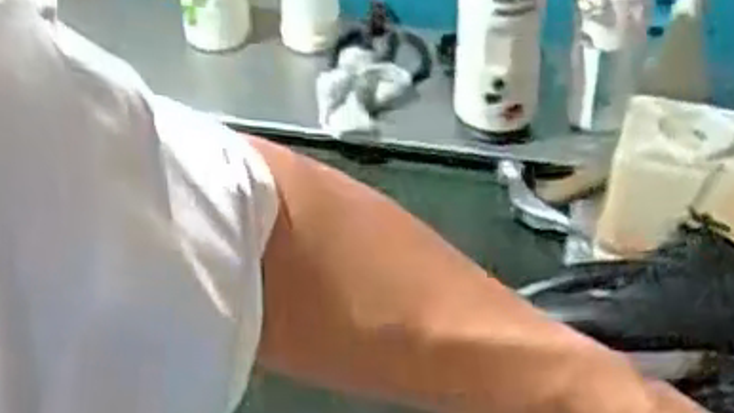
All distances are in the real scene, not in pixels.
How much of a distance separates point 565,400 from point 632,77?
783 millimetres

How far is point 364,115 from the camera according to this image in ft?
3.630

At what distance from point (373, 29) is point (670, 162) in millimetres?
448

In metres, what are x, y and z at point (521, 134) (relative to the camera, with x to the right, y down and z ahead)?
(0.148, -0.069, 1.086)

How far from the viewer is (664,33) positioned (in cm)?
122.9

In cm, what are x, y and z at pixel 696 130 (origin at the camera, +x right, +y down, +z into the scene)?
(26.9, -6.3, 93.2)

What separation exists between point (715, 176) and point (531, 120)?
0.789 feet

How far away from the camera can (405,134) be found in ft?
3.655

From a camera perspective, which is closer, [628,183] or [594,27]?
[628,183]

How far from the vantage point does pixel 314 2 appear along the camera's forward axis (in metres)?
1.234

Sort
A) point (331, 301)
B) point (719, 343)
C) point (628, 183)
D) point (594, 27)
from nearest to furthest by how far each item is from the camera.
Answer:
point (331, 301) < point (719, 343) < point (628, 183) < point (594, 27)

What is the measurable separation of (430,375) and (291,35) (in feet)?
2.842

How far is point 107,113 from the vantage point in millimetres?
245

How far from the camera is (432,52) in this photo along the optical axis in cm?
117.2

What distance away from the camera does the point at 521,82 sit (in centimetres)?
104.8

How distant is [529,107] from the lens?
1.068 meters

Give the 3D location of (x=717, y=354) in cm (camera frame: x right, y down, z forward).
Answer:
(22.5, 9.4, 74.6)

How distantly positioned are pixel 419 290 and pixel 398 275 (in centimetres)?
1.1

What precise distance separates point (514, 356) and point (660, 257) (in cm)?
37.3

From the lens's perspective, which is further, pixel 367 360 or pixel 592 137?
pixel 592 137

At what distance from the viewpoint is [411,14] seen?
4.040ft

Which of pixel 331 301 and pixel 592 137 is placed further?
pixel 592 137

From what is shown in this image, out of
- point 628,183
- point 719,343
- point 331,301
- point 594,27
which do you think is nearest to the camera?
point 331,301
